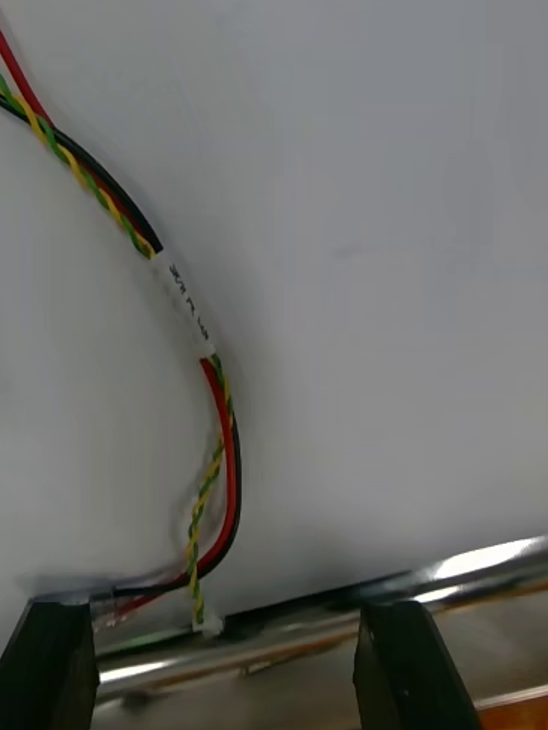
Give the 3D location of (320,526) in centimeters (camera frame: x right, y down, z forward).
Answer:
(1.1, 4.0, 15.1)

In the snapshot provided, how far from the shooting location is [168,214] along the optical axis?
113 mm

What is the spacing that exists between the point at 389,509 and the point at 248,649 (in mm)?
54

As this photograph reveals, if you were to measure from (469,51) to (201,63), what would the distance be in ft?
0.158

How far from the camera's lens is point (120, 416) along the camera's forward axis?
0.432 feet

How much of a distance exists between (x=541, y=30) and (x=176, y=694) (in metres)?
0.171

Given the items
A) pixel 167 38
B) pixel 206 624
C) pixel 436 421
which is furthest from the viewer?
pixel 206 624

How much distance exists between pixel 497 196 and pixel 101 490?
0.108 m

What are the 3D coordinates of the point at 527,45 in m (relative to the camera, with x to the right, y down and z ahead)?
(0.046, -0.058, 0.107)

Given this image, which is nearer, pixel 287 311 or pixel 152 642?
pixel 287 311

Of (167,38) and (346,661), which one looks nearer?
(167,38)

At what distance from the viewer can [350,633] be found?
159 mm

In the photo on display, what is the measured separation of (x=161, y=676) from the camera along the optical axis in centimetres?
16.0

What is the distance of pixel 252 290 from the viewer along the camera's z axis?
122mm

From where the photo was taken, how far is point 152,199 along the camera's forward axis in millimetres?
111

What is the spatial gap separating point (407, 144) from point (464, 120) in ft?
0.037

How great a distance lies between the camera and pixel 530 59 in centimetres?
10.8

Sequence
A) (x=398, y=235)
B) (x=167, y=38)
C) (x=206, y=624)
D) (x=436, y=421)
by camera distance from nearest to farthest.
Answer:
(x=167, y=38)
(x=398, y=235)
(x=436, y=421)
(x=206, y=624)

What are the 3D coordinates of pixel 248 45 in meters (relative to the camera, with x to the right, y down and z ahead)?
(-0.004, -0.056, 0.101)

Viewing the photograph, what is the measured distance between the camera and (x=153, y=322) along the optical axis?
0.122 metres

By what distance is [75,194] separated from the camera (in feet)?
0.358

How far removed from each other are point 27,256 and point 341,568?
108 millimetres

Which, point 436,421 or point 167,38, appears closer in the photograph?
point 167,38
